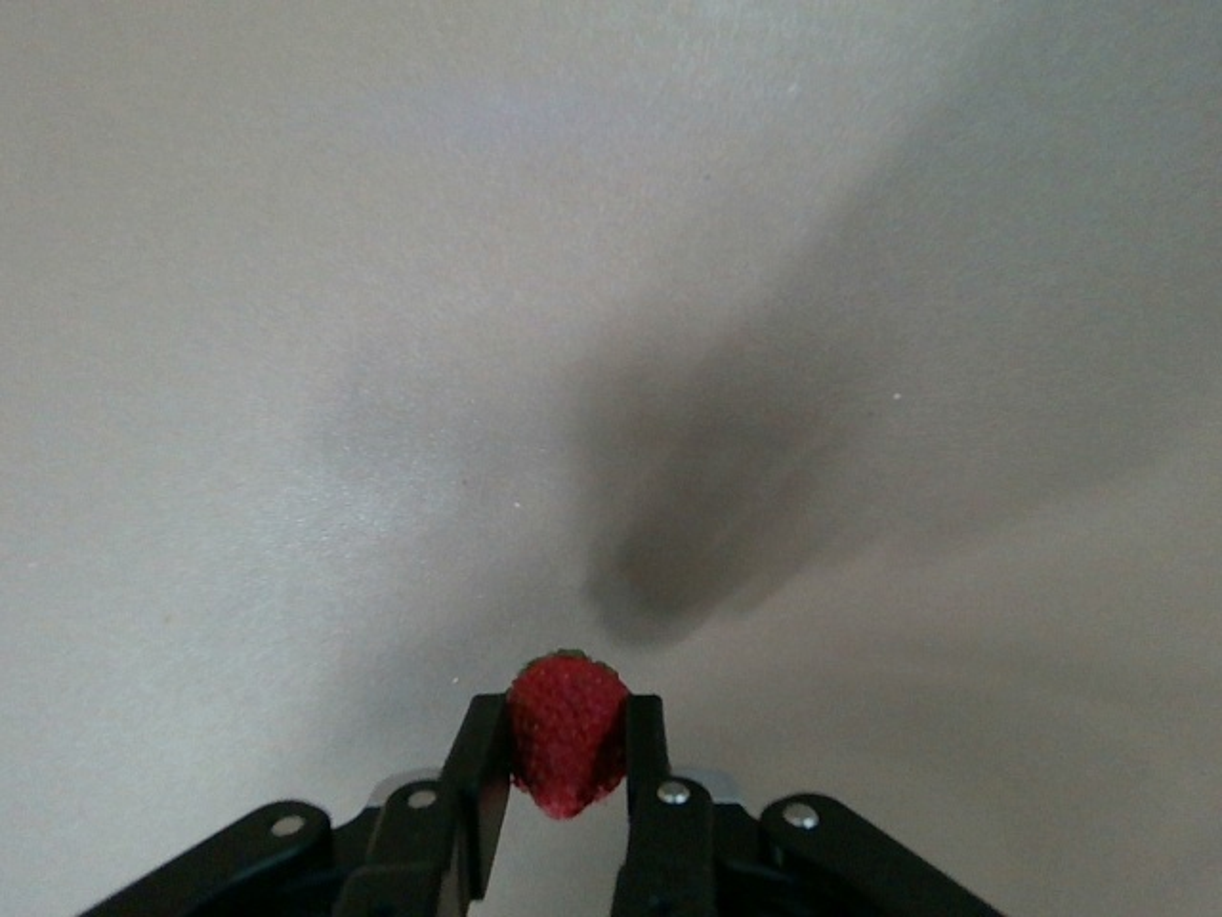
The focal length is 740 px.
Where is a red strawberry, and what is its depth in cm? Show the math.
Location: (566, 702)
Edges: (563, 650), (578, 812)
Size in pixels = sqrt((578 - 563)^2 + (812 - 650)^2) = 163 px
True size ≈ 3.3 cm
Distance from the camera = focal length * true size / size in pixels = 740 * 3.3 / 163 = 15.0 cm
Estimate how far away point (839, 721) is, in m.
0.200
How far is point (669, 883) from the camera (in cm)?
8.9
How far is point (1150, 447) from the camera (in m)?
0.168
